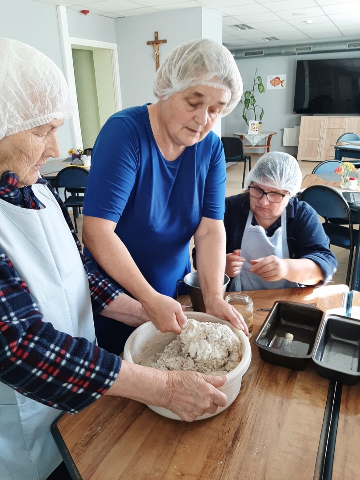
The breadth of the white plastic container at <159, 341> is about 0.31 metres.
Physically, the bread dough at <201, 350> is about 0.24 metres in length.
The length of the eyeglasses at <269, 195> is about 0.13 metres.
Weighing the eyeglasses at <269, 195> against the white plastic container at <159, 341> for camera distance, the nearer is the white plastic container.
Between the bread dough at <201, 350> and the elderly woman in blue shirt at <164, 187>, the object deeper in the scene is the elderly woman in blue shirt.
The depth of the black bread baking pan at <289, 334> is 1.55 metres.
